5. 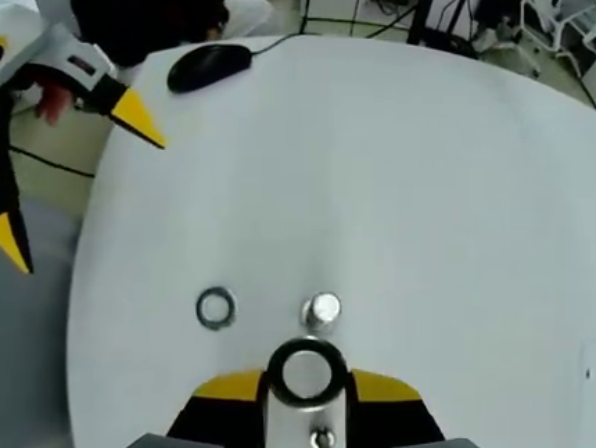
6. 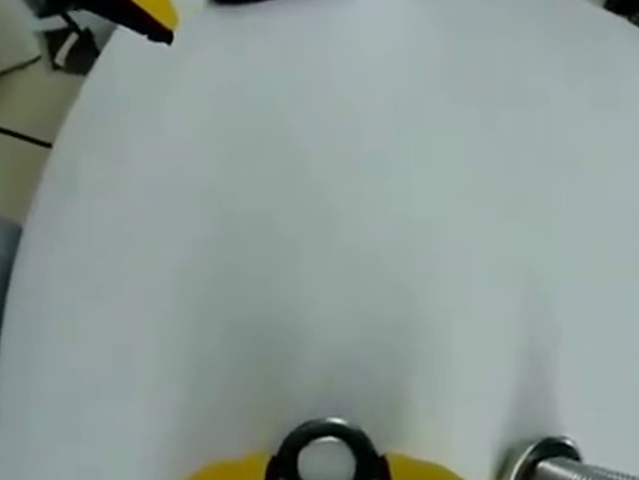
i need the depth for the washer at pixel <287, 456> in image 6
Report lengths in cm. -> approx. 10.9 centimetres
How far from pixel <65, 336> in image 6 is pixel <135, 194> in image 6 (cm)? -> approx. 7.0 centimetres
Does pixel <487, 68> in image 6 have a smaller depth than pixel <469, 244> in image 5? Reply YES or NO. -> YES
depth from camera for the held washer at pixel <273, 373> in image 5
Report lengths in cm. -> approx. 11.8 centimetres
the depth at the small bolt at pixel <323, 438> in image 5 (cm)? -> approx. 17.0 centimetres
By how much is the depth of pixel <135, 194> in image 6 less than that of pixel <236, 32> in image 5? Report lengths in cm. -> 63.7 centimetres
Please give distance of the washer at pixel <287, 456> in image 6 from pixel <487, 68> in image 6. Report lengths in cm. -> approx. 21.1 centimetres
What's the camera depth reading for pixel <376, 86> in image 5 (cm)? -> approx. 31.5 centimetres
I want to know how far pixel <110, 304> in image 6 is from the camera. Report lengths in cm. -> approx. 13.4 centimetres
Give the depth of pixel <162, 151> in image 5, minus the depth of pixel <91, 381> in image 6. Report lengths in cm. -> 16.0 centimetres
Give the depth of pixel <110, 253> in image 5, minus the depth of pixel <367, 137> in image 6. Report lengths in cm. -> 8.3 centimetres
